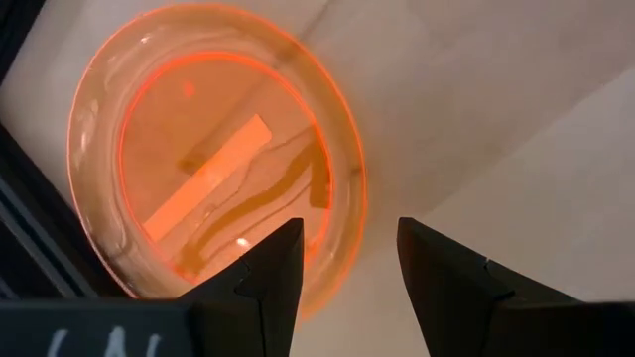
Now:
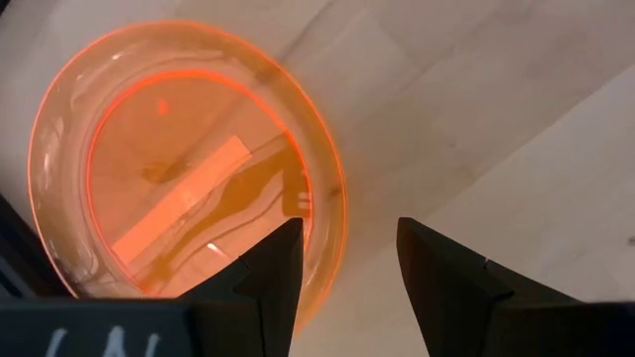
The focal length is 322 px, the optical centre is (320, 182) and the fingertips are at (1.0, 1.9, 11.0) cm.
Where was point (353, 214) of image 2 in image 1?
[373, 196]
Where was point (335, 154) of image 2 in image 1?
[356, 134]
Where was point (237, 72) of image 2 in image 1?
[259, 52]
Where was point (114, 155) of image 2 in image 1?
[144, 135]
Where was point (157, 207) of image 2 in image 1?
[183, 188]
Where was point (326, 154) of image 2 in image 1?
[347, 134]
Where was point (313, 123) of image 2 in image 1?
[334, 103]
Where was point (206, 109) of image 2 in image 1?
[230, 90]
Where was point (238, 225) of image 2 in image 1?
[261, 208]
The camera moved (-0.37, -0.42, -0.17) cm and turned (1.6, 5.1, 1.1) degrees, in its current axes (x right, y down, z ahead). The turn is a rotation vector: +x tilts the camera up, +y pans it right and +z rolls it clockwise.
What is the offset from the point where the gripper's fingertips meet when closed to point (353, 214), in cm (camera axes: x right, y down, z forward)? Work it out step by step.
Match in image 1: (373, 196)
Lens distortion: small, but the point shifts too little to triangulate reliably
Depth ≈ 14.3 cm
Right of the camera = (x - centre x) * depth / focal length = (353 - 320) * 14.3 / 322 = 1.5 cm
Down from the camera = (y - centre y) * depth / focal length = (214 - 182) * 14.3 / 322 = 1.4 cm
Offset = (right, down, depth) - fingertips = (1.5, 1.4, 14.3) - (1.0, 1.9, 11.0) = (0.5, -0.5, 3.3) cm
Between the fingers? no
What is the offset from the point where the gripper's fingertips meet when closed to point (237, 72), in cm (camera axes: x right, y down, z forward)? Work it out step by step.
Match in image 1: (259, 52)
Lens distortion: small
Corrected for the turn = (259, 52) rotated by (-1.6, -5.1, -1.1) degrees = (227, 61)
Shift in y = 61 - 72 = -11 px
Pixels from centre = 61 - 182 = -121 px
Depth = (focal length * move down - pixels from centre * move ahead) / shift = (322 * (-0.42) - (-121) * (-0.17)) / (-11) = (-135.24 - 20.57) / (-11) = -155.81 / (-11) = 14.2 cm
Right of the camera = (x - centre x) * depth / focal length = (237 - 320) * 14.2 / 322 = -3.7 cm
Down from the camera = (y - centre y) * depth / focal length = (72 - 182) * 14.2 / 322 = -4.9 cm
Offset = (right, down, depth) - fingertips = (-3.7, -4.9, 14.2) - (1.0, 1.9, 11.0) = (-4.7, -6.8, 3.2) cm
Between the fingers? no
